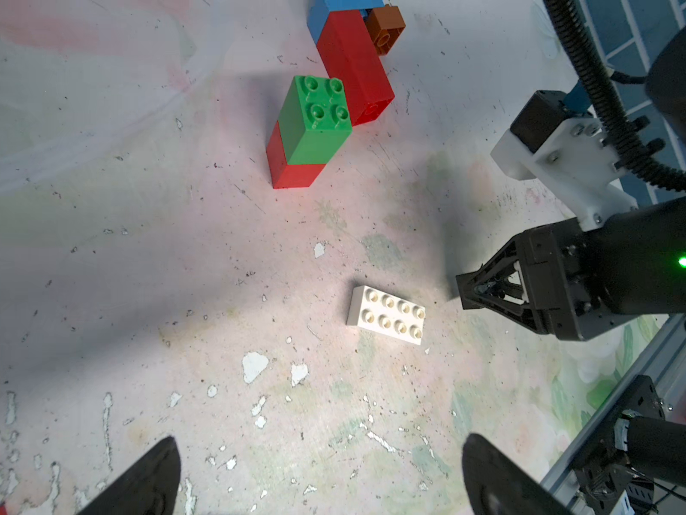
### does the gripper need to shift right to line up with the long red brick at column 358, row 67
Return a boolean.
true

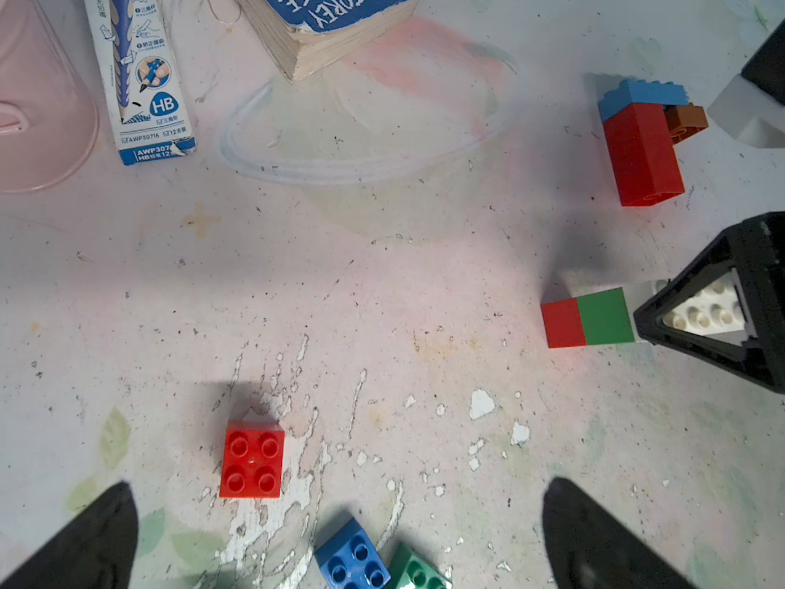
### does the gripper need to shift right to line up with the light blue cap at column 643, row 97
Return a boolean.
true

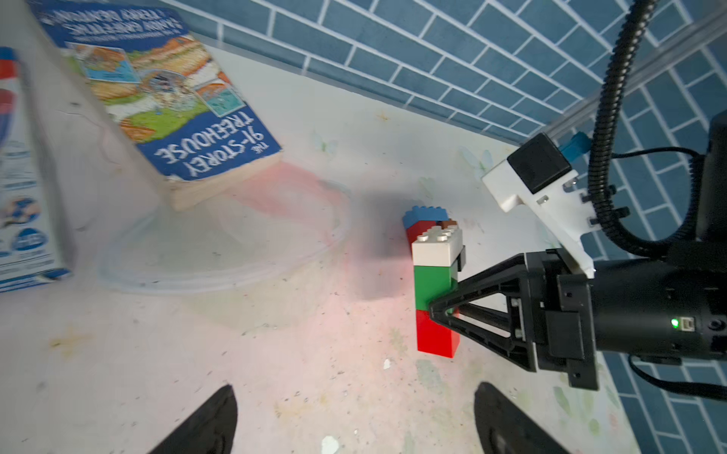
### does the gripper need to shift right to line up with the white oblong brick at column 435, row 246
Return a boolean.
true

